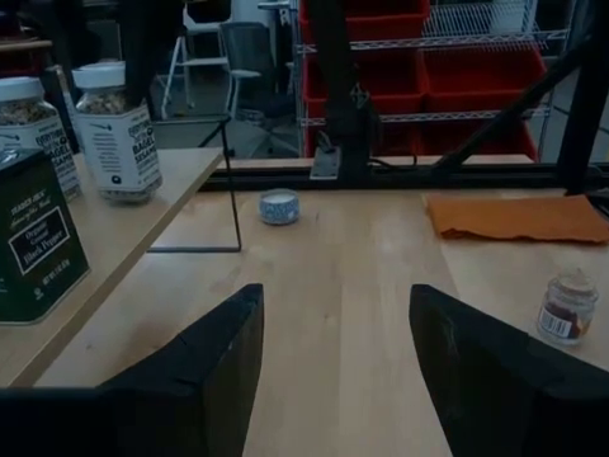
The surface at column 525, row 257 closer than the surface at column 170, row 41?
[a] No [b] Yes
a
In terms of distance from the camera, by what margin does the surface at column 541, row 267 exceed the surface at column 269, row 361?
[a] 0.196 m [b] 0.068 m [c] 0.115 m
c
What's the camera's distance to the surface at column 489, row 64?
[a] 2.033 m [b] 3.328 m
a
